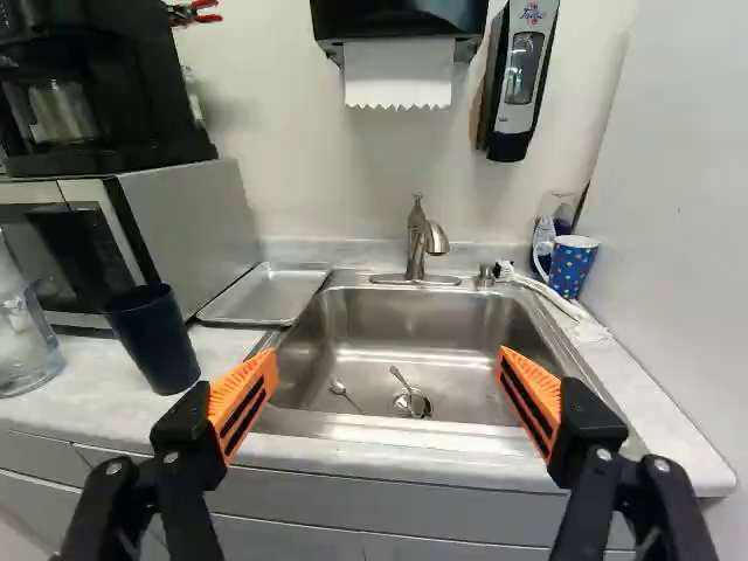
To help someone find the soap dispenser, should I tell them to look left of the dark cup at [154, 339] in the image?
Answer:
no
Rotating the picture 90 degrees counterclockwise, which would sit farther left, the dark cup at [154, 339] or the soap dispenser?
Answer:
the soap dispenser
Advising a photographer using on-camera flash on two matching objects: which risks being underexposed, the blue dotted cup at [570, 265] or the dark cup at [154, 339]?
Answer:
the blue dotted cup
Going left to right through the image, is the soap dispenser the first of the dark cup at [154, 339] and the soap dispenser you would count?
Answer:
no
